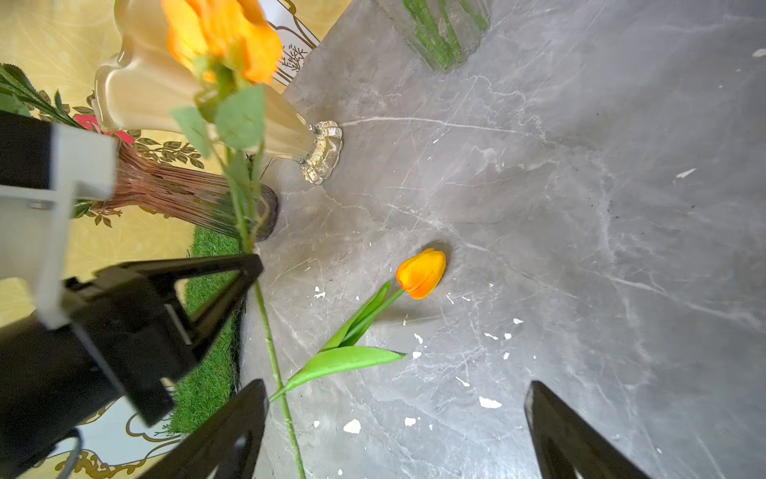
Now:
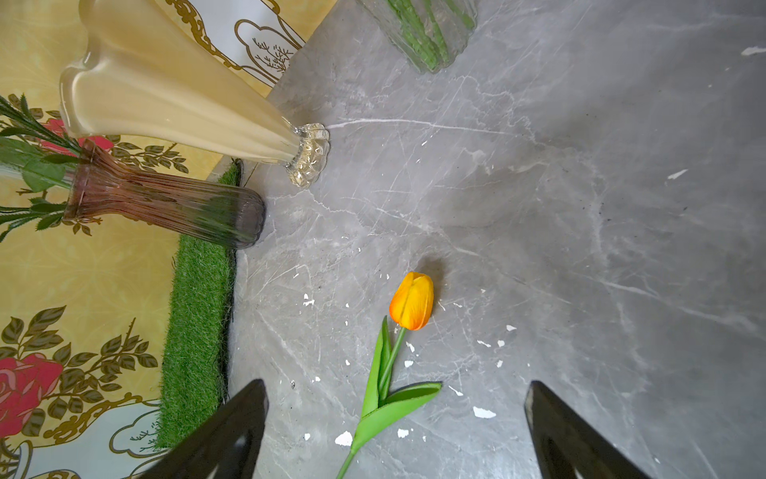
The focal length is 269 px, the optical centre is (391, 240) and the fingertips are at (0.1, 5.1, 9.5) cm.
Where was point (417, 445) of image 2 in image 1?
[424, 433]
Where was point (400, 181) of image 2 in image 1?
[411, 177]
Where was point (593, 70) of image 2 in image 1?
[605, 70]
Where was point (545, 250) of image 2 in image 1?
[554, 246]
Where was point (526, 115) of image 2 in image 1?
[537, 114]
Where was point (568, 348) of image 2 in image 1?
[573, 341]
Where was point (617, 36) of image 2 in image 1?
[630, 37]
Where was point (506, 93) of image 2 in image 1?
[518, 93]
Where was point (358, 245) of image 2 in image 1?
[369, 239]
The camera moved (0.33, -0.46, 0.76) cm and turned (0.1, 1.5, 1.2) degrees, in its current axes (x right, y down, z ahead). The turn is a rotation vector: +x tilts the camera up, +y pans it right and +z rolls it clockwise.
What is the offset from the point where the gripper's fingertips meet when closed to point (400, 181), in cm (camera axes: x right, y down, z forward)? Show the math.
In image 1: (411, 177)
Lens distortion: small
With the camera's turn undone = (411, 177) rotated by (-0.1, -1.5, -1.2) degrees = (403, 177)
Shift in y = 177 - 181 = -4 px, too small to triangulate
Estimated depth: about 28.8 cm
Right of the camera: about 1.0 cm
Down from the camera: about -5.9 cm
From the fingertips = (right, down, depth) - fingertips = (1.0, -5.9, 28.8) - (0.1, 5.1, 9.5) = (0.9, -11.0, 19.3) cm
Between the fingers? no
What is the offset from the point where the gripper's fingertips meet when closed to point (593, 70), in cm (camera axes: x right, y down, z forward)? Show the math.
In image 1: (605, 70)
Lens distortion: small
With the camera's turn undone = (605, 70) rotated by (-0.1, -1.5, -1.2) degrees = (590, 70)
Shift in x = 590 - 593 = -3 px, too small to triangulate
Estimated depth: about 19.6 cm
Right of the camera: about 14.7 cm
Down from the camera: about -11.6 cm
From the fingertips = (right, down, depth) - fingertips = (14.7, -11.6, 19.6) - (0.1, 5.1, 9.5) = (14.6, -16.7, 10.1) cm
Between the fingers? no
